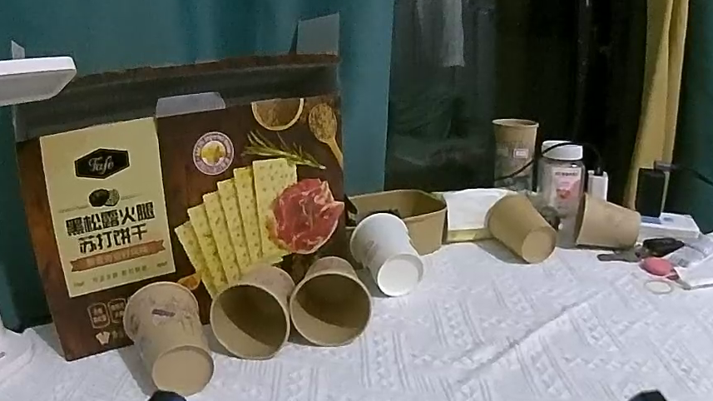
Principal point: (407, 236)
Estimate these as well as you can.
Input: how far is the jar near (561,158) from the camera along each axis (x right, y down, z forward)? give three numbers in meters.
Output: 0.245, -0.140, 0.766
